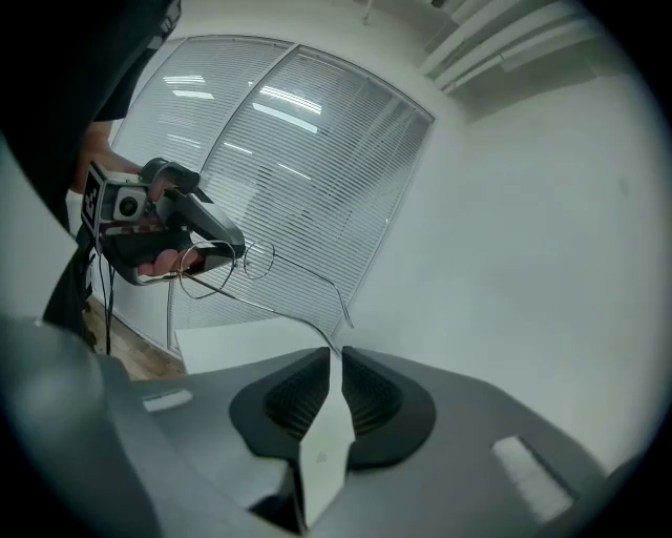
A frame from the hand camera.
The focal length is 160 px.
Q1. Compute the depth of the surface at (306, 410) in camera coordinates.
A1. 7.4 centimetres.

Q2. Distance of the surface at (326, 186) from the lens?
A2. 70.2 centimetres.

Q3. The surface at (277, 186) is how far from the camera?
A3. 65.3 centimetres.

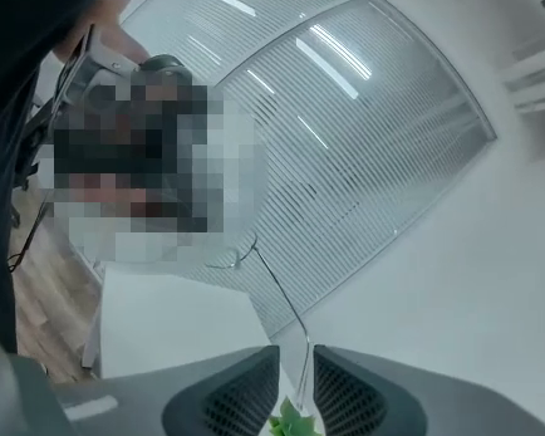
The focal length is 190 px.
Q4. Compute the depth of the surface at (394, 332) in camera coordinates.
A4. 51.9 centimetres.

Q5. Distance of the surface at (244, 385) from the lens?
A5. 6.2 centimetres.

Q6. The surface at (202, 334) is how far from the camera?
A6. 48.6 centimetres.

